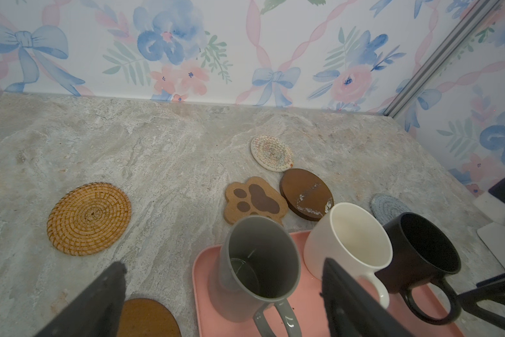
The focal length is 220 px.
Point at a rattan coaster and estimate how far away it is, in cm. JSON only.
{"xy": [90, 216], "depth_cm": 31.3}
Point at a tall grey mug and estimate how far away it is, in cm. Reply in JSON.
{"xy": [255, 271], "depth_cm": 30.1}
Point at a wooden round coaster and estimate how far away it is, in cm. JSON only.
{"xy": [307, 194], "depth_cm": 41.8}
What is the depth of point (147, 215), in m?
0.336
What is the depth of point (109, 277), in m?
0.083
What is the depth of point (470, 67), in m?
0.622
